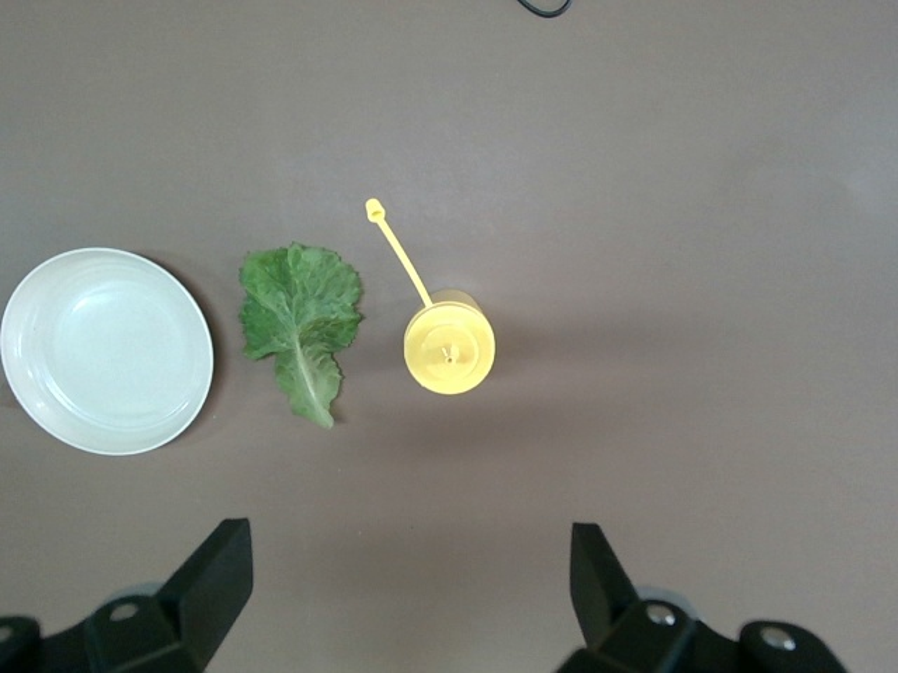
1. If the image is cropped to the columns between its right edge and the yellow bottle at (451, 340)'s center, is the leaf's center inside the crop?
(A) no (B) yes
(A) no
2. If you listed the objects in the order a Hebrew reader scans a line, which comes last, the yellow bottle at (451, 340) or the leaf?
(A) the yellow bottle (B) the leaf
(B) the leaf
